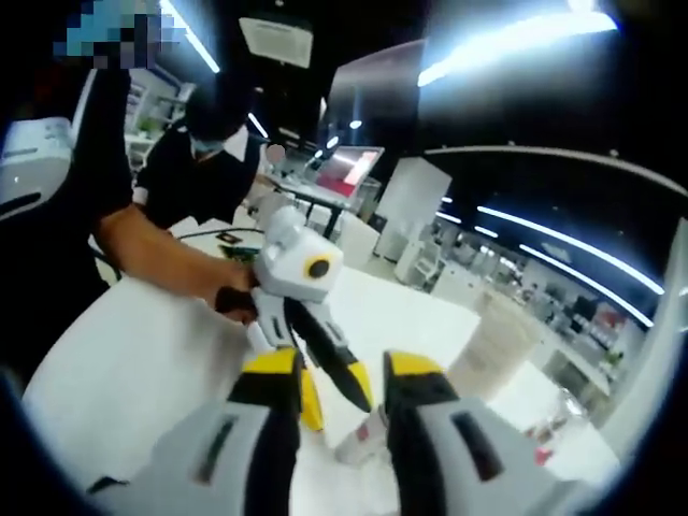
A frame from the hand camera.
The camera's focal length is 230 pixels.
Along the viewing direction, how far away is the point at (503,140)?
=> around 2.28 m
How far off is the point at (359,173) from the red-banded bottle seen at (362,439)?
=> around 0.80 m
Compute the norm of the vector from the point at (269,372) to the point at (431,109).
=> around 3.70 m
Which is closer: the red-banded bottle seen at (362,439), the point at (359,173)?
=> the red-banded bottle seen at (362,439)
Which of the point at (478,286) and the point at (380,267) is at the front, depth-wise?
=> the point at (478,286)
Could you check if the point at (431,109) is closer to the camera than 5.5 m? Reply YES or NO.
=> YES
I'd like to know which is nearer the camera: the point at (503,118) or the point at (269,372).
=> the point at (269,372)
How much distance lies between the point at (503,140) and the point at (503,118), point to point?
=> around 0.50 m
